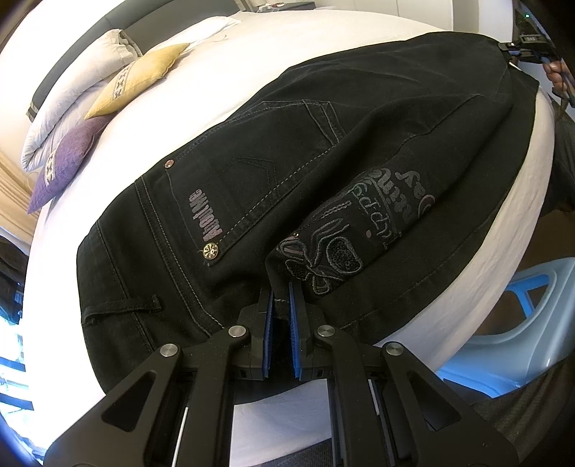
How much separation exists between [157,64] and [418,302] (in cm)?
98.1

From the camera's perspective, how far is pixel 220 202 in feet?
0.505

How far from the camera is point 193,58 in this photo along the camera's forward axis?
2.010 ft

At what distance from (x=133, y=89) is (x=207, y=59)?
31.9 centimetres

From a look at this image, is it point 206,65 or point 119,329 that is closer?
point 119,329

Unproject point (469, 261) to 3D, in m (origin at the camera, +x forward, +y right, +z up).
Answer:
(0.112, 0.123, -0.016)

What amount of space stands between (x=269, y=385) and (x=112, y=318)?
135mm

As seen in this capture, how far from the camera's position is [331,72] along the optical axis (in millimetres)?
192

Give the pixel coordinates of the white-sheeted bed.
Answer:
(478, 259)

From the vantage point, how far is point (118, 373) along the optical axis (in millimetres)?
114

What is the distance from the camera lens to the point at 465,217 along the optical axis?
0.118 meters

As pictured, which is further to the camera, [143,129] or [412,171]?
[143,129]

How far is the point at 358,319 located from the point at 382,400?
6.0cm

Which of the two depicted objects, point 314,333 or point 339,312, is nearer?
point 314,333

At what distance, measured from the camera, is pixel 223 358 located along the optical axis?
6.3cm

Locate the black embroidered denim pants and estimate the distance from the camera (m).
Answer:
(323,172), 0.140 m

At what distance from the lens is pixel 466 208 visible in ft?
0.394

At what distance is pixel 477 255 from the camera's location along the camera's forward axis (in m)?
0.112

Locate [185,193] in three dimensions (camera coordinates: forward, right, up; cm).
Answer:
(16.4, -7.7, 3.4)
